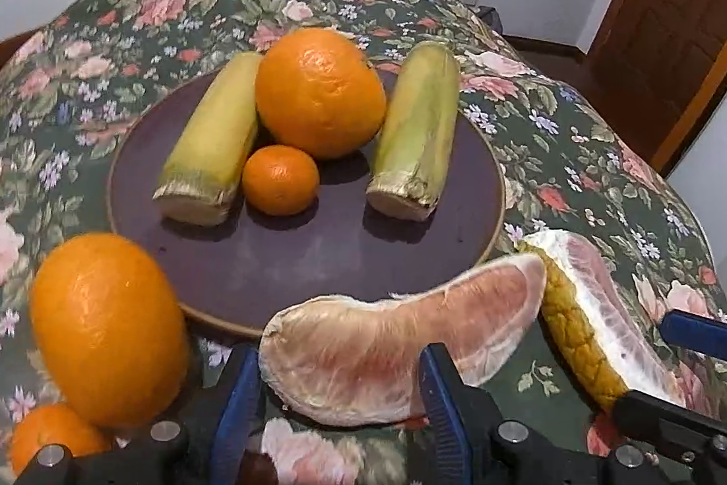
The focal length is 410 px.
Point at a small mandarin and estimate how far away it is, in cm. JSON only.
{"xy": [280, 179], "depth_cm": 16.7}
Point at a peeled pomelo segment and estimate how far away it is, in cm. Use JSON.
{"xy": [396, 341], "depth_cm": 12.2}
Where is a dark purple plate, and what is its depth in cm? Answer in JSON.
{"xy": [316, 262], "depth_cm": 17.1}
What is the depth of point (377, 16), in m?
0.410
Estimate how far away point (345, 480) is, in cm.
12.0
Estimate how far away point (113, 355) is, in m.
0.095
